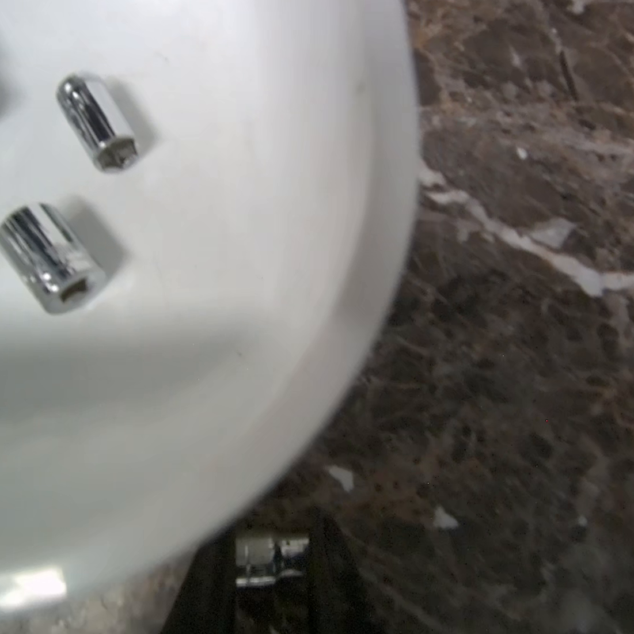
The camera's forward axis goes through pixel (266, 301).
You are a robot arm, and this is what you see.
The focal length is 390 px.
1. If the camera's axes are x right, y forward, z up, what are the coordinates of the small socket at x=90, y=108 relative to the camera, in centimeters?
(-4.7, 10.4, 5.0)
